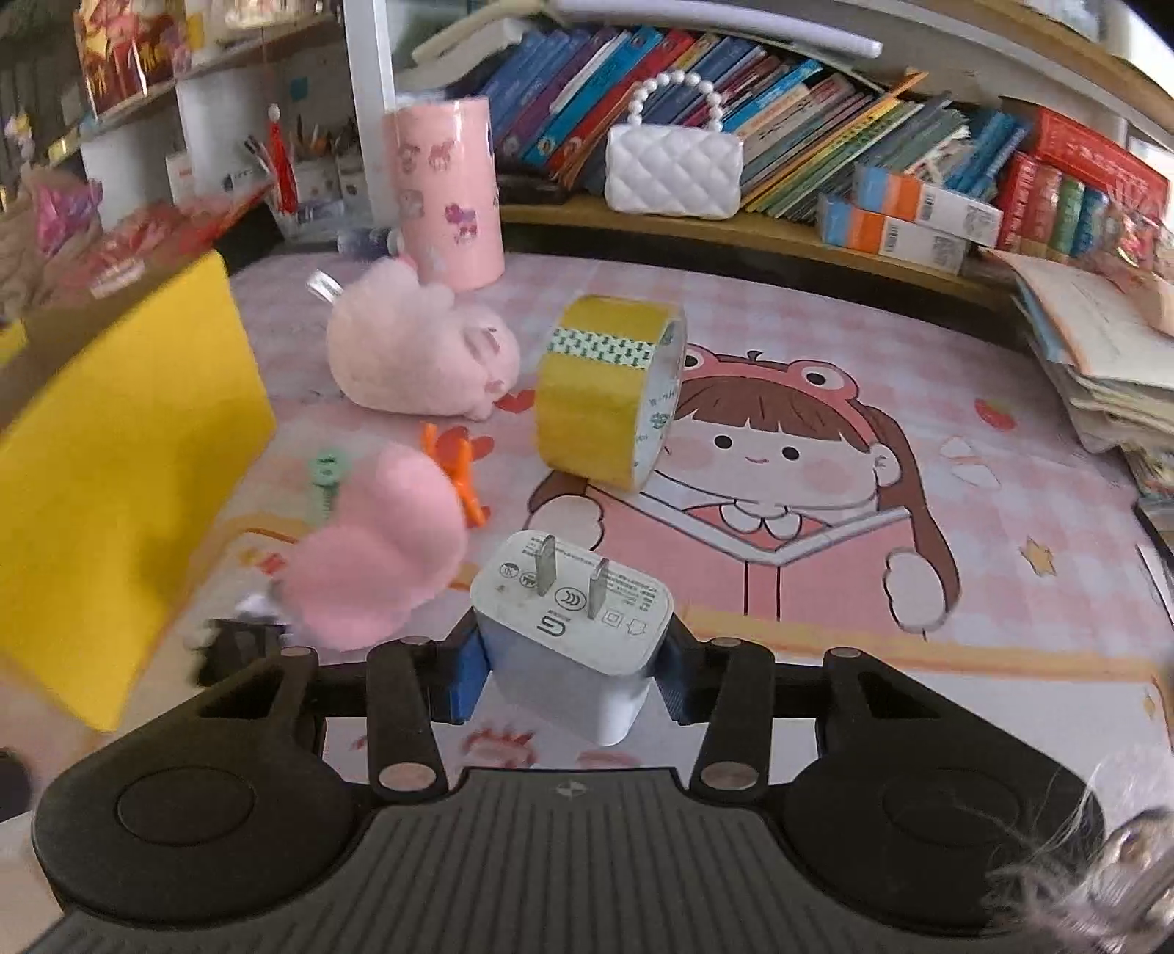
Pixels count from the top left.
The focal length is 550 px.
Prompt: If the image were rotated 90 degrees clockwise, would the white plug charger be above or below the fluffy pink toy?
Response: Below.

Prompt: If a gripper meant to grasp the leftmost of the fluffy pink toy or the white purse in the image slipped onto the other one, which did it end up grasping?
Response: The white purse.

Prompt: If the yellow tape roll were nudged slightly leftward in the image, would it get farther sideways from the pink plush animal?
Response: No.

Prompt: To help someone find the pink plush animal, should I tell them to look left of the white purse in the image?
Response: Yes.

